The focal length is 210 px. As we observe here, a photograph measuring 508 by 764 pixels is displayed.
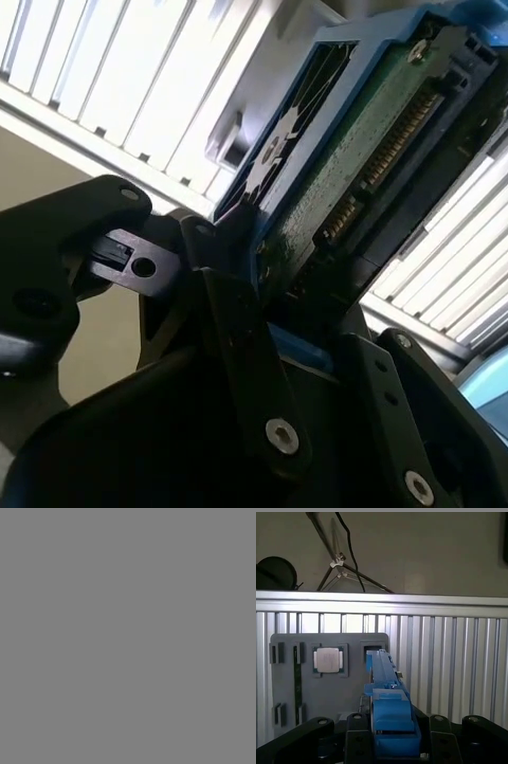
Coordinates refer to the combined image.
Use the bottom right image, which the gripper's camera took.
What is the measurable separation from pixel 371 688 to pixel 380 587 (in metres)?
0.972

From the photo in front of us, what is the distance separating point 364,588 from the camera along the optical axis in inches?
44.06

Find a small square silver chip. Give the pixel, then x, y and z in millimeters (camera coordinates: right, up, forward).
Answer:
(329, 660), at (-89, -39, 346)

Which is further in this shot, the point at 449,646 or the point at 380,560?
the point at 380,560

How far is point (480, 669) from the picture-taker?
1.280 feet

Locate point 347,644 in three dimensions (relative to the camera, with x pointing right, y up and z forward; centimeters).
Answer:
(-6.0, -1.1, 35.6)

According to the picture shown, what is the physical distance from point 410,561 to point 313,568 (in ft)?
1.810

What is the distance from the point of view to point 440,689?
0.384 m

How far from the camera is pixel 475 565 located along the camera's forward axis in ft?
4.045

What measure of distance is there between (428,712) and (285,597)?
33.1 cm

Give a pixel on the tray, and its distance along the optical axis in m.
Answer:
(285, 686), 0.354 m

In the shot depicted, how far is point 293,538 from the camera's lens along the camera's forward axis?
1.150 metres

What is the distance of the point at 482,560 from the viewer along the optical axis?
1.236m

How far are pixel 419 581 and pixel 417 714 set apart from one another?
1159 millimetres

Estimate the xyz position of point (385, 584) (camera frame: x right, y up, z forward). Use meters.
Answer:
(0.018, 0.303, 1.190)

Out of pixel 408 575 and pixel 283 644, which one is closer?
pixel 283 644

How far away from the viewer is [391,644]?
1.229 feet

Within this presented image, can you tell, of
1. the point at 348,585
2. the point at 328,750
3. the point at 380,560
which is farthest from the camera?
the point at 380,560

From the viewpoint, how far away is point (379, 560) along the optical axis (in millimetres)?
1187
